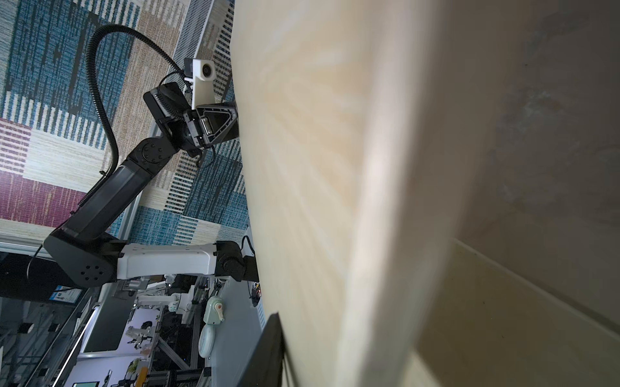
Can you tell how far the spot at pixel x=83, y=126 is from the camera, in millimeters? 624 mm
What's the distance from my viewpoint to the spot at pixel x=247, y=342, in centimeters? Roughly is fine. 60 cm
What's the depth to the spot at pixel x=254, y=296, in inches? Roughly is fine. 24 in
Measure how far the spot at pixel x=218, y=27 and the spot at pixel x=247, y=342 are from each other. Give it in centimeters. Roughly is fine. 86 cm
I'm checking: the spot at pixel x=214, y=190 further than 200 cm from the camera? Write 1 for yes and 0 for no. 0
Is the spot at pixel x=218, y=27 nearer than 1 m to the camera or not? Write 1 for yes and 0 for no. 1
